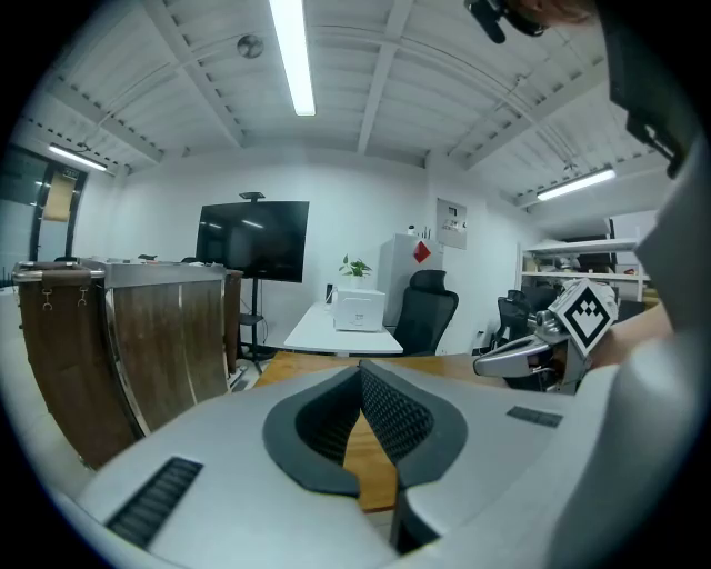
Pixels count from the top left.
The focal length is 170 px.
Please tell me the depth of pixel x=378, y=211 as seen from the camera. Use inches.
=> 77.0 inches.
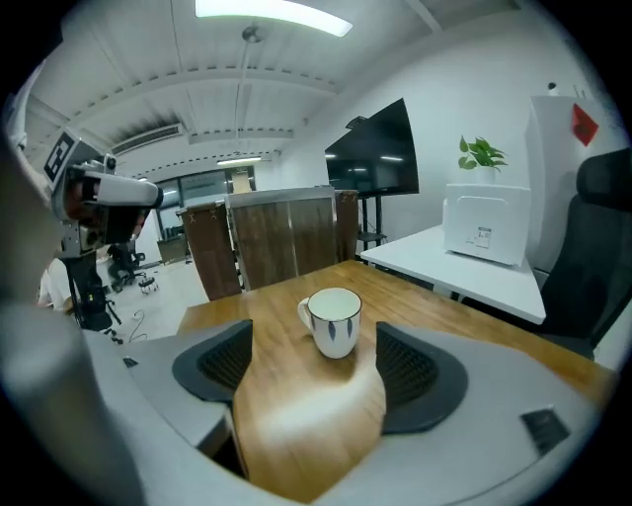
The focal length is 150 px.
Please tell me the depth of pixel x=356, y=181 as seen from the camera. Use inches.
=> 54.7 inches.
